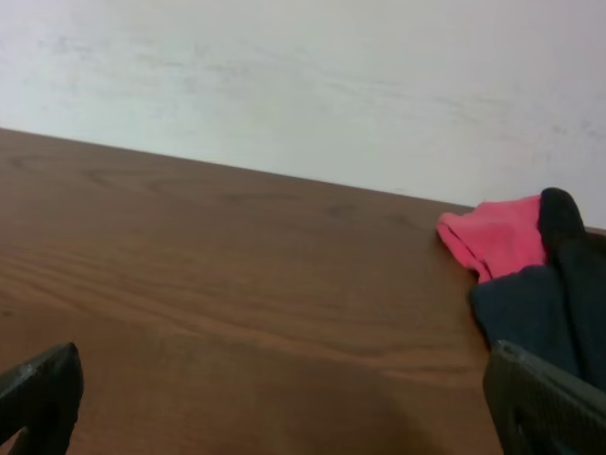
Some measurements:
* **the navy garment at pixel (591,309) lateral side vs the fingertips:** right
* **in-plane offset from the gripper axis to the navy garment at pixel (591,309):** right by 9.8 inches and down by 4.9 inches
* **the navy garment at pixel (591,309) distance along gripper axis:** 7.9 inches
